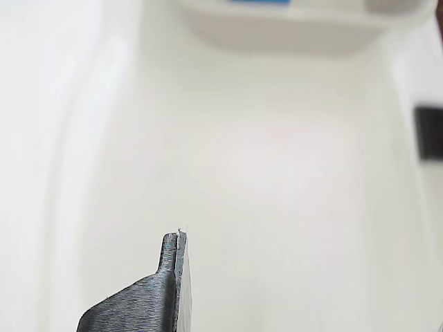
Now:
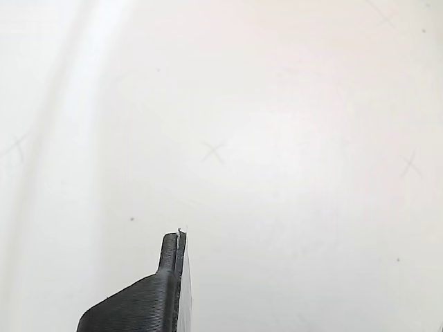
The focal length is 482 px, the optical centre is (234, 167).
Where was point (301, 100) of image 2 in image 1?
[227, 300]
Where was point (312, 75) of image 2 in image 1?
[237, 276]
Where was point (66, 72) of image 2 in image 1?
[51, 280]
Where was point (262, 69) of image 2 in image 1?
[197, 276]
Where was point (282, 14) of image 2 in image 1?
[214, 215]
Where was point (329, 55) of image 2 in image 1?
[253, 254]
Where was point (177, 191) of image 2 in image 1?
out of view
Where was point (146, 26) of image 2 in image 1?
[103, 237]
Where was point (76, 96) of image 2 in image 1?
[63, 302]
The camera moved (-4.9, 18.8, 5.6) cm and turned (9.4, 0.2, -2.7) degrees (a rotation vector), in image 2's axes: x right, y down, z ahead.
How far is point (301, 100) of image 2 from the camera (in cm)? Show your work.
Same point in image 1: (227, 300)
Lens distortion: too large to triangulate
Depth by eye ≈ 26.1 cm
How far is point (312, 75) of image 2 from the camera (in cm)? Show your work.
Same point in image 1: (237, 276)
Lens distortion: small
Without the rotation = (237, 276) rotated by (-9.4, -0.2, 2.7) degrees = (228, 363)
Disparity in y = 363 - 75 = 288 px
Pixels from centre = 363 - 167 = 196 px
Depth = (focal length · move down - pixels from centre · move ahead) / disparity = (482 · 18.8 - 196 · 5.6) / 288 = (9061.6 - 1097.6) / 288 = 7964 / 288 = 27.7 cm
